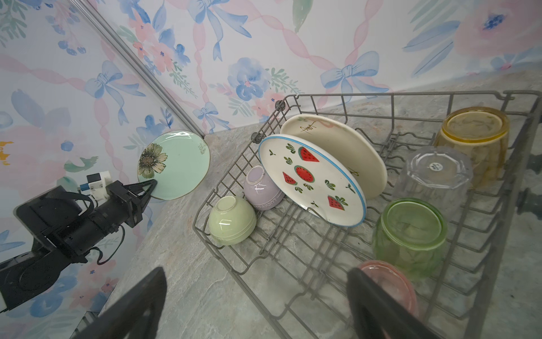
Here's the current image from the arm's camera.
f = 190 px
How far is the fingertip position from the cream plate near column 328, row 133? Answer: 25.7 cm
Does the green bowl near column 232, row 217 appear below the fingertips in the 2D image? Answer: no
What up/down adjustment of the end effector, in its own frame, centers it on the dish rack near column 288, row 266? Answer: down: 23.6 cm
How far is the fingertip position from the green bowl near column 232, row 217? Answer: 32.1 cm
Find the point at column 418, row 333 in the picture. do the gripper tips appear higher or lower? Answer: higher
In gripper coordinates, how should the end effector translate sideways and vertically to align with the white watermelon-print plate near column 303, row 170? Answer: right: 8.5 cm; down: 6.0 cm
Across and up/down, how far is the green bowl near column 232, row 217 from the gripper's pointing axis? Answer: left: 4.8 cm; down: 18.1 cm
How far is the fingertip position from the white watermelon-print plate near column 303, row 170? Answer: 25.1 cm
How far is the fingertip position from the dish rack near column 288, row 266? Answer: 30.9 cm
